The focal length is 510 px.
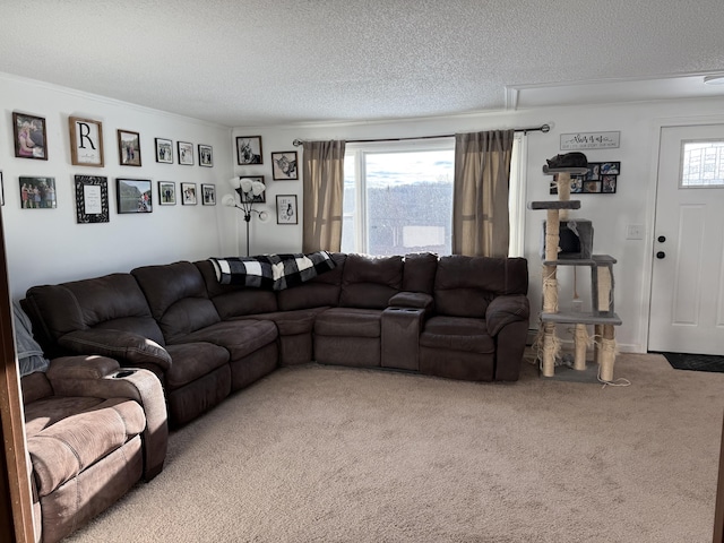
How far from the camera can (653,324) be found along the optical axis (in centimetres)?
452

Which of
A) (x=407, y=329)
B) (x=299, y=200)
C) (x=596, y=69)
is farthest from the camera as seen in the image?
(x=299, y=200)

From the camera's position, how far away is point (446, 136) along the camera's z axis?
485 cm

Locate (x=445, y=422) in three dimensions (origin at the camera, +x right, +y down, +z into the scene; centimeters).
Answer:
(53, 95, 320)

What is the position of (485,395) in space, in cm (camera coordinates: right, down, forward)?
(89, 89, 364)

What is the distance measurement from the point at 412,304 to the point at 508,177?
4.91ft

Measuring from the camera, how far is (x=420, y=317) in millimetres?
4086

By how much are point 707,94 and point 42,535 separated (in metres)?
5.09

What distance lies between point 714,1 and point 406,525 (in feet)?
8.48

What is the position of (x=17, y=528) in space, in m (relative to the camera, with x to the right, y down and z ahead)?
(-0.56, 0.42, 0.83)

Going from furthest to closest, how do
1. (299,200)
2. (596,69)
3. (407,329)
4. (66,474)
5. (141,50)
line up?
(299,200) > (407,329) > (596,69) > (141,50) > (66,474)

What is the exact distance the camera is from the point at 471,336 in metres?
3.87

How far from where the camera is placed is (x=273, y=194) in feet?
17.9

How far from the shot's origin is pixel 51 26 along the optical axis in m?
2.36

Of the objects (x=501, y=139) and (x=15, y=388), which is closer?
(x=15, y=388)

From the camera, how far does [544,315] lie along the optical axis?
3965 mm

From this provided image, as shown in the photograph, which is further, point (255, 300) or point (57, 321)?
point (255, 300)

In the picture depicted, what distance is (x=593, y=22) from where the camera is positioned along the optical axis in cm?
239

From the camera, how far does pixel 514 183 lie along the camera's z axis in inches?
186

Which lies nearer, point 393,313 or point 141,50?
point 141,50

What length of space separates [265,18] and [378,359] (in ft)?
8.87

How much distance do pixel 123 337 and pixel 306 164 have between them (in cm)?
285

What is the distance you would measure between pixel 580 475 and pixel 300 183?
3833mm
